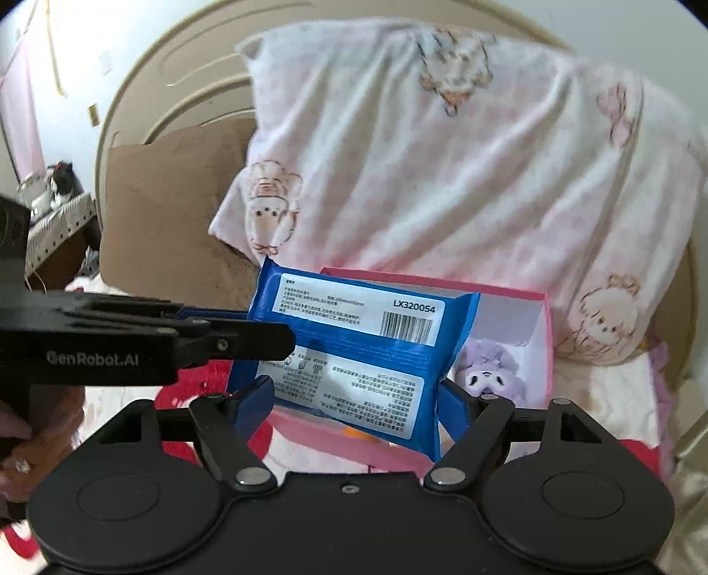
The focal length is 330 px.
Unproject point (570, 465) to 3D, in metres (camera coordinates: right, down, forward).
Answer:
(0.045, 0.032, 0.050)

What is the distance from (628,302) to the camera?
292 millimetres

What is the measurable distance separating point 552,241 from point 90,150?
1452 millimetres

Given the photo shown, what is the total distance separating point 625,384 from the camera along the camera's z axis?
31.9cm

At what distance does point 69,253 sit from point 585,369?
1.700 m

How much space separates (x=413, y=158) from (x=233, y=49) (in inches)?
16.11

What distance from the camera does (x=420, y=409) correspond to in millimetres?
132

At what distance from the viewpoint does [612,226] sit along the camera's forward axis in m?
0.274

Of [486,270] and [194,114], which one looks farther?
[194,114]

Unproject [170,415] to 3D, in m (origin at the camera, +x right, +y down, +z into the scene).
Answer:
(-0.054, 0.033, 0.085)

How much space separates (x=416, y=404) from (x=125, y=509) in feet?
0.379

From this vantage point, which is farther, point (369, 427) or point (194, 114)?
point (194, 114)

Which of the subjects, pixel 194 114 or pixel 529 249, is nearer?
pixel 529 249

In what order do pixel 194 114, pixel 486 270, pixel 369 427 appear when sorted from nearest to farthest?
pixel 369 427, pixel 486 270, pixel 194 114

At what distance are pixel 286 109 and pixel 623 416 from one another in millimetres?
577

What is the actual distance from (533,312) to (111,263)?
864 millimetres

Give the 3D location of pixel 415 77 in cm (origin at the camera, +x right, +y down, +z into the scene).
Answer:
(7.1, -24.7, 28.9)

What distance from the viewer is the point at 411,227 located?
1.247 ft

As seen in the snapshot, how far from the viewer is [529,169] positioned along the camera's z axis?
11.50 inches

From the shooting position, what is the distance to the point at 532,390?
0.320 m

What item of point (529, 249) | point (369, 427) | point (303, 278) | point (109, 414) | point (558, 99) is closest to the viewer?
point (369, 427)

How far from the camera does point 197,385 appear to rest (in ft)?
1.493

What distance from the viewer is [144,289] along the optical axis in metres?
0.614
